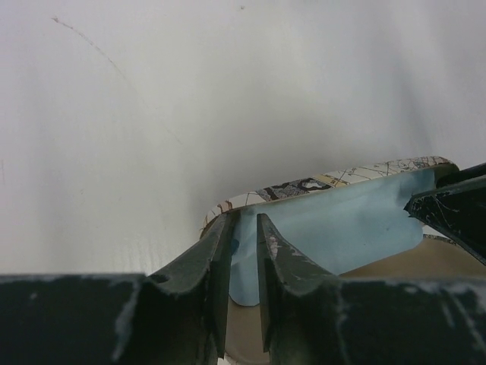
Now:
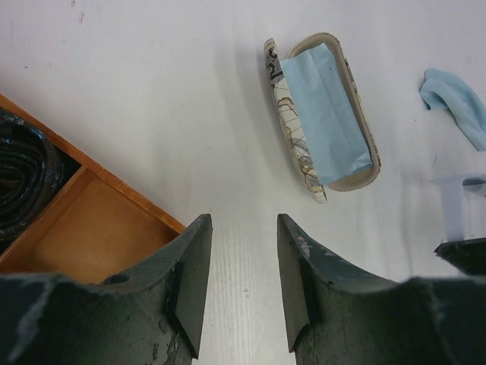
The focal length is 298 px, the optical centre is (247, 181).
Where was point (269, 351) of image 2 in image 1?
out of view
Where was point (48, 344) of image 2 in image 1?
on the gripper
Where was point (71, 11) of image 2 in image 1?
out of view
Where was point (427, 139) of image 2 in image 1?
out of view
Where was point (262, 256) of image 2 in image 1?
out of view
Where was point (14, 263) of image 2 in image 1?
out of view
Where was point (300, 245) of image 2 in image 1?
on the gripper
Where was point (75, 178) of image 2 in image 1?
out of view
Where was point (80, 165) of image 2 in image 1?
out of view
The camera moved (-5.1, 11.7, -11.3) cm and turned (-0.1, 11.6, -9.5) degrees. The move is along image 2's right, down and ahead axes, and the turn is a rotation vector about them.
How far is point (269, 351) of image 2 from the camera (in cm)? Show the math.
Same point in image 1: out of view, so can't triangulate
Depth ≈ 27.3 cm
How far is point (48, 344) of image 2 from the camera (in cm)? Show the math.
Same point in image 1: it moves with the camera, so can't triangulate
Depth ≈ 3.2 cm
